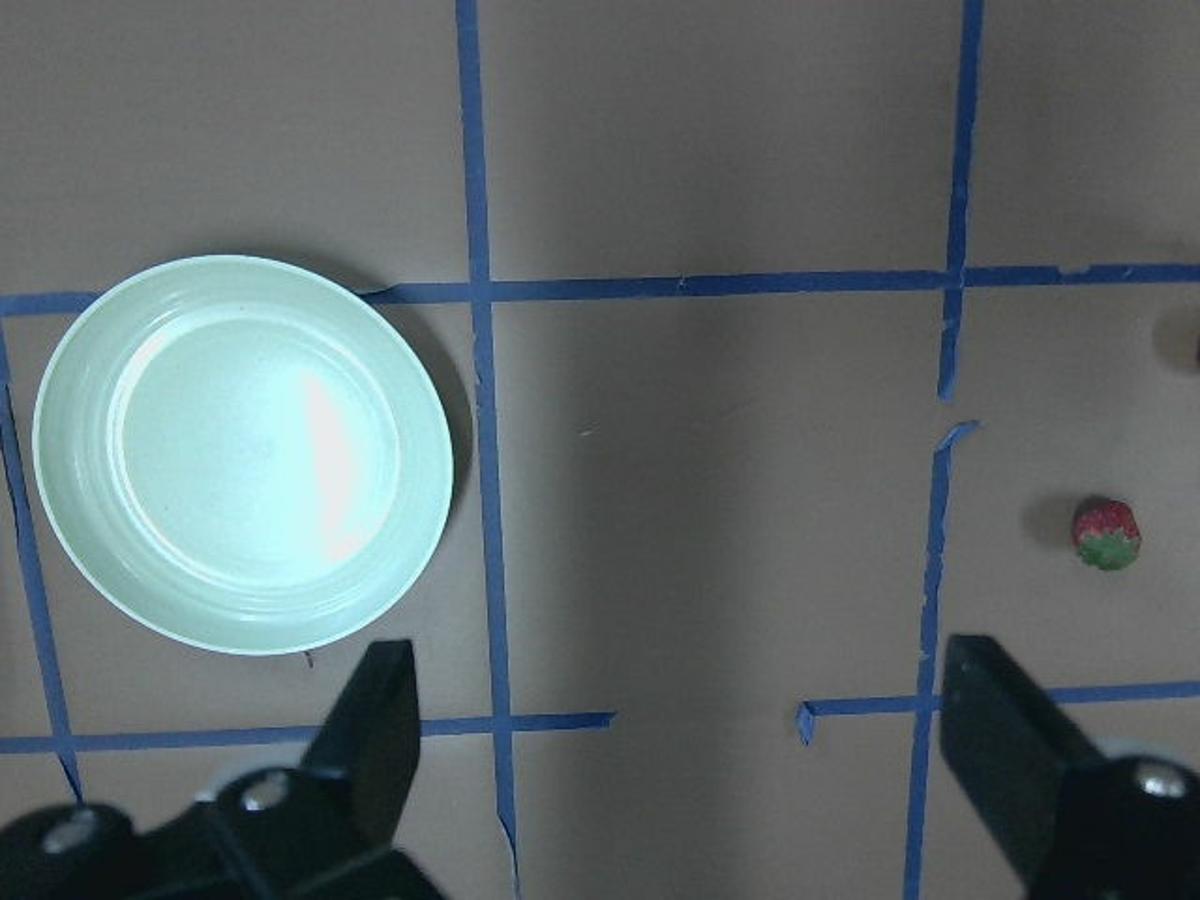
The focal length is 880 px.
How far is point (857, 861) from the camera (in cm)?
52.0
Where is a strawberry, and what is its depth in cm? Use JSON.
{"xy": [1107, 535], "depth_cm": 45.1}
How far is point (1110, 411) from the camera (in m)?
0.464
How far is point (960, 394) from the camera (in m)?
0.457
